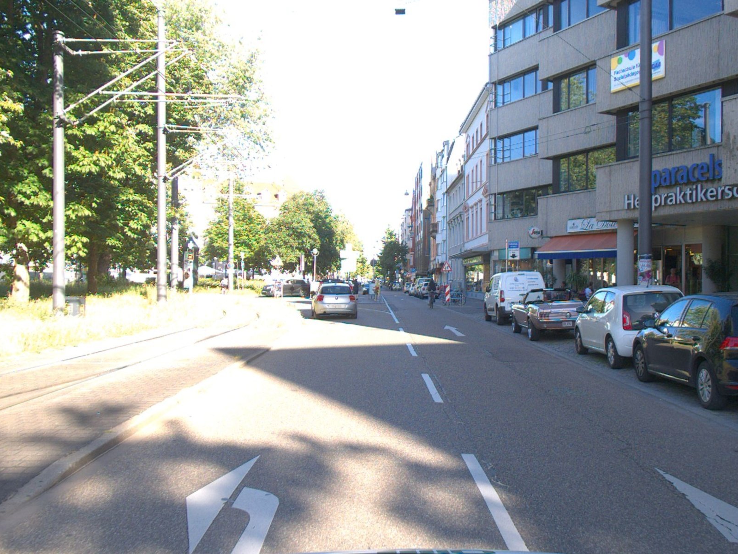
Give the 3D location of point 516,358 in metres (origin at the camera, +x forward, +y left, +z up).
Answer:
(15.18, -3.02, -1.58)

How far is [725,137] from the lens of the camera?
17.4m

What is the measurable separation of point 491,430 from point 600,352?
363 inches

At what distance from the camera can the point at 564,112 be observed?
3691 centimetres

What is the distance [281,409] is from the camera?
8809 millimetres

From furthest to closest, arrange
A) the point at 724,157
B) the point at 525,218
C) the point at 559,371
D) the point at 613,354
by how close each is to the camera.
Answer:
the point at 525,218 > the point at 724,157 > the point at 613,354 > the point at 559,371

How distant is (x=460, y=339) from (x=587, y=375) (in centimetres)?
724

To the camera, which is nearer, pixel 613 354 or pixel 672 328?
pixel 672 328

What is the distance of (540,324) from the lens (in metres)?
19.7

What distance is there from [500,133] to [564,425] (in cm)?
4741

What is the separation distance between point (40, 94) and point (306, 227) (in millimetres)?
49166

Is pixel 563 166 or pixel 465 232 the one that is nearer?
pixel 563 166

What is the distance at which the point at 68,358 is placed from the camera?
14085mm

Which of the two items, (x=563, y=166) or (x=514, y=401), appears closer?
(x=514, y=401)

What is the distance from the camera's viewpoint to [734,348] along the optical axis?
9.24 metres

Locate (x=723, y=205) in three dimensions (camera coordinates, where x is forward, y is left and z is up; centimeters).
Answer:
(2300, -1115, 215)

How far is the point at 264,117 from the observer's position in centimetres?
5115

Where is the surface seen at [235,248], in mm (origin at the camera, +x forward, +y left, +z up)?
(79951, 14199, 2905)

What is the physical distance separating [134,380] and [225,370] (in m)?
1.76

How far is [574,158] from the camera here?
38.7m

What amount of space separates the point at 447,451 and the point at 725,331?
4.82 m

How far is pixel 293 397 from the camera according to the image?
9867 mm

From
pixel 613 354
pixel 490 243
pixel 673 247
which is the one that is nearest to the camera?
pixel 613 354
